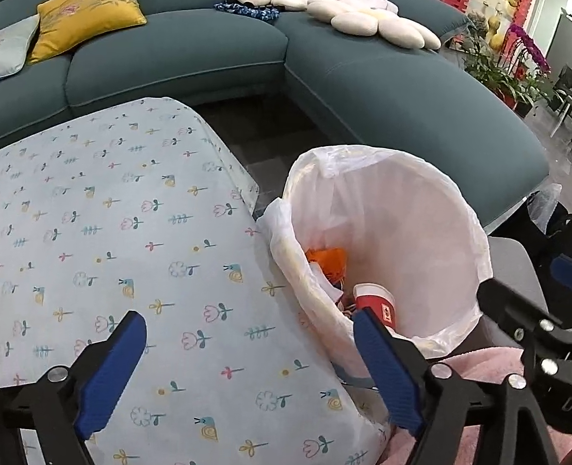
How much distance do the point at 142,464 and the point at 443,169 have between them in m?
0.633

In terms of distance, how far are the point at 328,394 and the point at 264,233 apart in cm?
16.0

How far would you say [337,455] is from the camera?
182 millimetres

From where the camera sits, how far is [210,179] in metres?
0.322

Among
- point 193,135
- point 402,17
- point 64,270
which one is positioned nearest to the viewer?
point 64,270

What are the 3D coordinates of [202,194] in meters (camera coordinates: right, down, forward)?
(-0.088, -0.040, 0.308)

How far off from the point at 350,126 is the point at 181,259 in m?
0.562

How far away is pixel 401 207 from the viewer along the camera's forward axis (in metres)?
0.400

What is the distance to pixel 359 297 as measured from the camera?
387 millimetres

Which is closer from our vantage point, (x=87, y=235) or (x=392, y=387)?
(x=392, y=387)

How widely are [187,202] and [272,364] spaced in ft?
0.603

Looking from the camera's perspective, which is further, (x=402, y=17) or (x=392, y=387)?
(x=402, y=17)

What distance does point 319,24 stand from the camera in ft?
2.817

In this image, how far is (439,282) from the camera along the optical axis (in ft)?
1.184

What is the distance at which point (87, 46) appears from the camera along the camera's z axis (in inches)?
25.61

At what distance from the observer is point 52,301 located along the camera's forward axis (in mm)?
210

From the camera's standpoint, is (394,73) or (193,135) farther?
(394,73)

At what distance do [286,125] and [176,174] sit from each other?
91.5 cm

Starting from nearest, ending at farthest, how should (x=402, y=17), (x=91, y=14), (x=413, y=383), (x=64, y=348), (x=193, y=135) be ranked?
(x=413, y=383) < (x=64, y=348) < (x=193, y=135) < (x=91, y=14) < (x=402, y=17)

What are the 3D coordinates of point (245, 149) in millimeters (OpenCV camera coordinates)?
(-142, -297, 1037)

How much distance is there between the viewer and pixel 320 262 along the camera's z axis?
450 millimetres

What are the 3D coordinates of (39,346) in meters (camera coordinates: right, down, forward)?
(-0.213, 0.104, 0.183)

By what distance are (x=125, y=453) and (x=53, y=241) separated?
0.224 metres
